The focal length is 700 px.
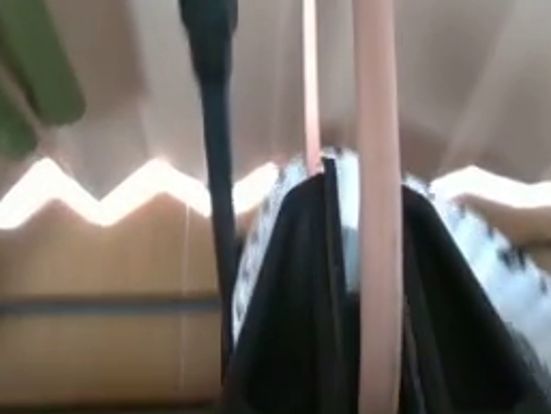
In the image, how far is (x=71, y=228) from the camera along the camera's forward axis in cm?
111.5

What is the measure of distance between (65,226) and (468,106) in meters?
0.65

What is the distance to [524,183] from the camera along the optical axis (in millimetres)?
1268

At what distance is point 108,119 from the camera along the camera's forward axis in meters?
0.99

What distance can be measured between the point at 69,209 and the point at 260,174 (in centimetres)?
31.1

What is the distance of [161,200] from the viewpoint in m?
1.15

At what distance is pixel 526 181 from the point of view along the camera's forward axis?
1275 millimetres

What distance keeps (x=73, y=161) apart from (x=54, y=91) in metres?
0.38

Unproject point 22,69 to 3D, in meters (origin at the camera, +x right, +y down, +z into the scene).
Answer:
(-0.243, -0.132, 0.687)

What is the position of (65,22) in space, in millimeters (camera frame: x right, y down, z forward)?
(-230, -203, 787)

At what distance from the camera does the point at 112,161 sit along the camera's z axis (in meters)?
1.12

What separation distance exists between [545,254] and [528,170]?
0.16 metres

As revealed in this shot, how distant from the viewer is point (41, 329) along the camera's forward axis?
105.8cm

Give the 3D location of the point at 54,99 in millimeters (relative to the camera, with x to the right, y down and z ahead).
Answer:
(-228, -111, 741)

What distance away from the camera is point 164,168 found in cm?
114.7

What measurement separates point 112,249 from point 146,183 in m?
0.12

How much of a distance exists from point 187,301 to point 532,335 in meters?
0.52

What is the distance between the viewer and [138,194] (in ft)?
3.75
